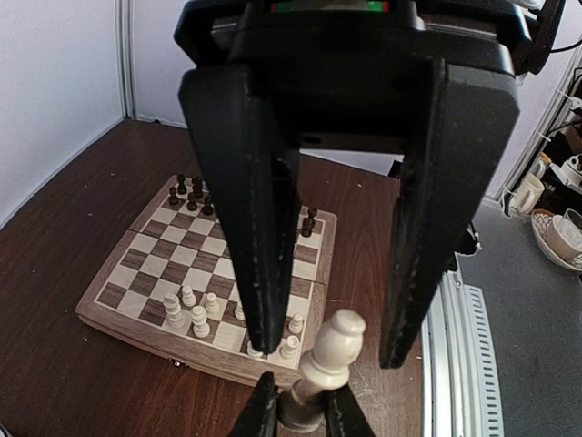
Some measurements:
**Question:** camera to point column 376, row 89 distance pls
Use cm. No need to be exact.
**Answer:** 7 cm

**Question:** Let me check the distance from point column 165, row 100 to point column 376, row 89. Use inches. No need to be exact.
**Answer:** 31 in

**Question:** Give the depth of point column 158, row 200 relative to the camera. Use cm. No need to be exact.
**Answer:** 44 cm

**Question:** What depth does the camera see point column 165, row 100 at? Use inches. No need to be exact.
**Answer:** 27 in

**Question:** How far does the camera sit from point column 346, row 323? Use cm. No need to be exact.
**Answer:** 7 cm

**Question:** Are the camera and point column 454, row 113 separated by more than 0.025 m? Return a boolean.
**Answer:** true

